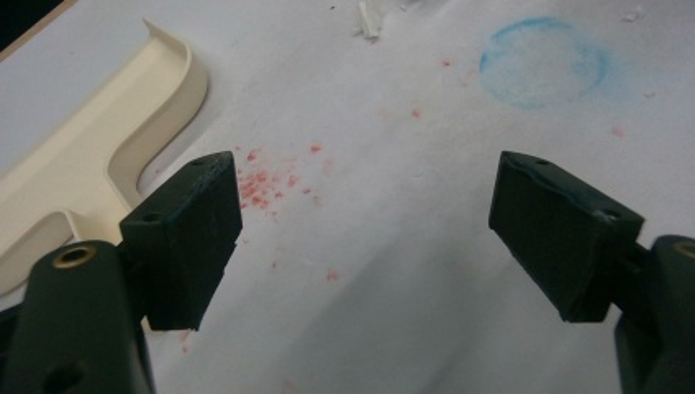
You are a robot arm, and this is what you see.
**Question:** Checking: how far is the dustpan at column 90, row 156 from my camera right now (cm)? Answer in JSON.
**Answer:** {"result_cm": 20.6}

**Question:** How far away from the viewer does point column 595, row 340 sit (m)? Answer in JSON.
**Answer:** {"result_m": 0.097}

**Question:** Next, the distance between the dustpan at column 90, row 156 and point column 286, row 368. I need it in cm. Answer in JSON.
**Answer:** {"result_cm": 17.5}

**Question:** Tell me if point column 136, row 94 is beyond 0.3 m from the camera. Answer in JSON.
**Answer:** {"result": false}

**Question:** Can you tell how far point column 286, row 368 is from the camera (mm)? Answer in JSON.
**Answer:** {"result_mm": 119}

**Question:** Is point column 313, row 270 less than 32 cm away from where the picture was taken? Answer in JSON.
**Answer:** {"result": true}

